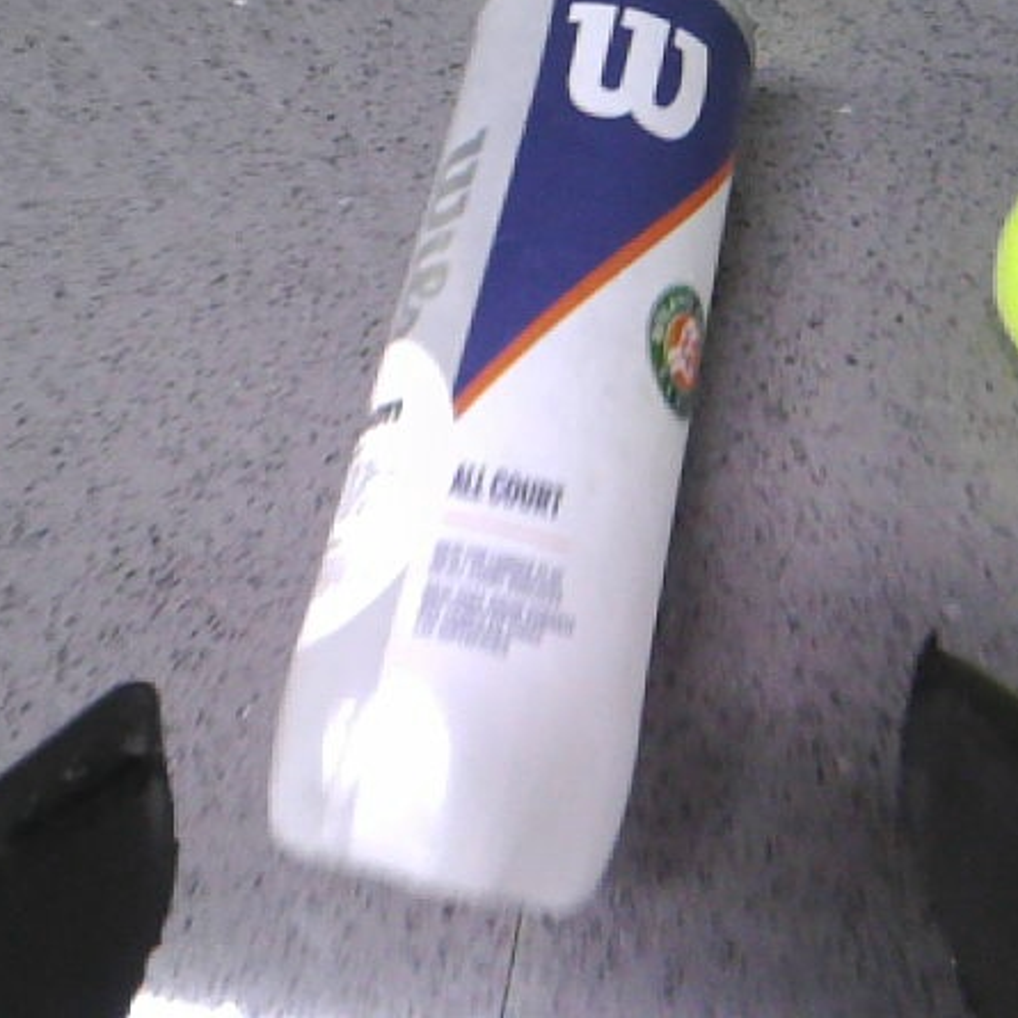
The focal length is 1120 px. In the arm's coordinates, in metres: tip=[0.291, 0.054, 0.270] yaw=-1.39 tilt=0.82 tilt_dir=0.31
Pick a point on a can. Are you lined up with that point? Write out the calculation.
Can: at (458, 742)
Going straight down, the gripper lands at: (636, 886)
Offset right in the picture ≈ -0.027 m
Offset up in the picture ≈ 0.019 m
Picture right, in the arm's axes = (cos(yaw), sin(yaw)) = (cos(-1.39), sin(-1.39)) = (0.180, -0.984)
Picture up, in the arm's axes = (-sin(yaw), cos(yaw)) = (0.984, 0.180)
Move = offset right × picture right + offset up × picture up = -0.027 × (0.180, -0.984) + 0.019 × (0.984, 0.180) = (0.014, 0.030) m
New position = tip + move = (0.291, 0.054) + (0.014, 0.030) = (0.305, 0.084) m
Distance to move = √(0.014² + 0.030²) = 0.033 m
Lined up (within 0.02 m)? 0.033 ≥ 0.02, so no
